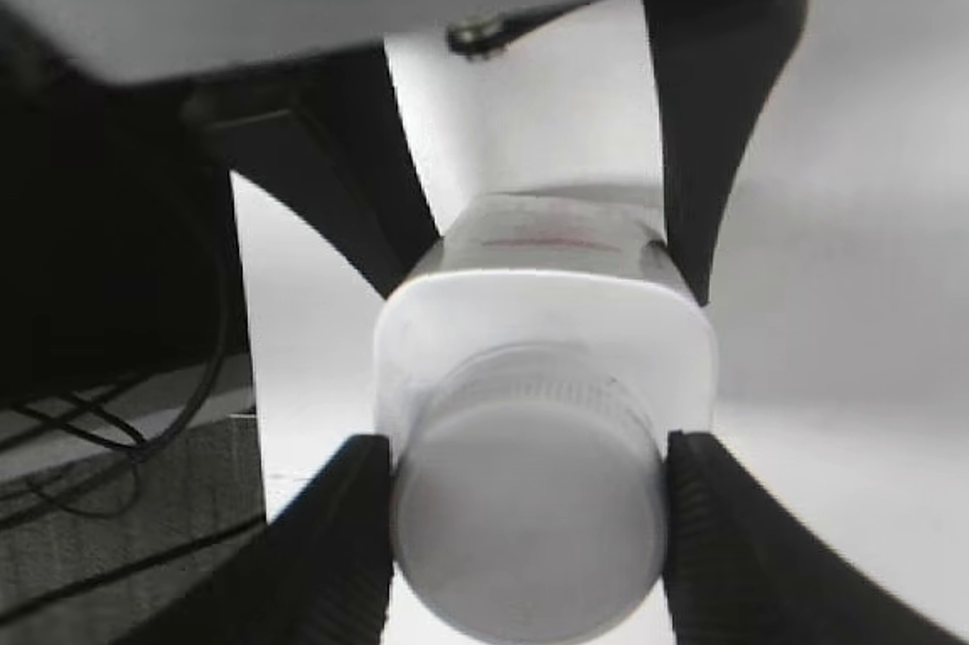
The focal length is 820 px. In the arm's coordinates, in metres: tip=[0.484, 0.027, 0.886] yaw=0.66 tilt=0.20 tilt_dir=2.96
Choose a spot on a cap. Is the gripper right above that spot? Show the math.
Cap: at (528, 526)
Where the gripper would land: (532, 497)
Error right in the image ≈ 0.000 m
Error up in the image ≈ 0.002 m
Image right, in the arm's axes = (cos(yaw), sin(yaw)) = (cos(0.66), sin(0.66)) = (0.790, 0.613)
Image up, in the arm's axes = (-sin(yaw), cos(yaw)) = (-0.613, 0.790)
Move = error right × image right + error up × image up = 0.000 × (0.790, 0.613) + 0.002 × (-0.613, 0.790) = (-0.001, 0.002) m
Goal = tip + move = (0.484, 0.027) + (-0.001, 0.002) = (0.483, 0.029) m
Length of the move = √((-0.001)² + 0.002²) = 0.002 m
Lined up (within 0.02 m)? 0.002 < 0.02, so yes
